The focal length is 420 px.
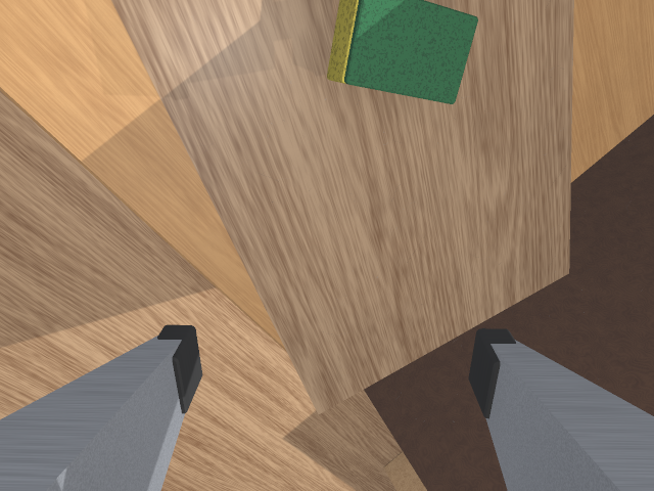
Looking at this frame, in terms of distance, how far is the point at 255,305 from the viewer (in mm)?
348

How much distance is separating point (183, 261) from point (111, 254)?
0.521 ft

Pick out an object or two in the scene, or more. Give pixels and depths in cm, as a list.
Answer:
- sponge (402, 47): 26.4 cm

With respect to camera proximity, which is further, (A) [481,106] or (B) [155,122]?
(A) [481,106]

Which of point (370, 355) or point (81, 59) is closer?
point (81, 59)

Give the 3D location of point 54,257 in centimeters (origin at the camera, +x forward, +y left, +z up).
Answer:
(93.0, 60.1, -2.6)

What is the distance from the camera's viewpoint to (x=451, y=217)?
0.386 meters

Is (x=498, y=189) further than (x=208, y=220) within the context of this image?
Yes

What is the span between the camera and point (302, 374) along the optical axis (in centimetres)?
39.9

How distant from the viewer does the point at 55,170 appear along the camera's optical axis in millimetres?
862

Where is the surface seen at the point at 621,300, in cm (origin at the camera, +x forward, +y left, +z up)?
(60.7, -42.5, -7.9)

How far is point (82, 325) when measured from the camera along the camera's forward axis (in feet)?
3.337

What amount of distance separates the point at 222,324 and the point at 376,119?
95.7cm

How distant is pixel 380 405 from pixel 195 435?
83.0 cm

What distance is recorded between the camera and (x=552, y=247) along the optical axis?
457mm

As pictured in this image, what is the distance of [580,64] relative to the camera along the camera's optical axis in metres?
0.369

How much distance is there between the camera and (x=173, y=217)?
0.293 m

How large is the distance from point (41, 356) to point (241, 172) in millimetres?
1001
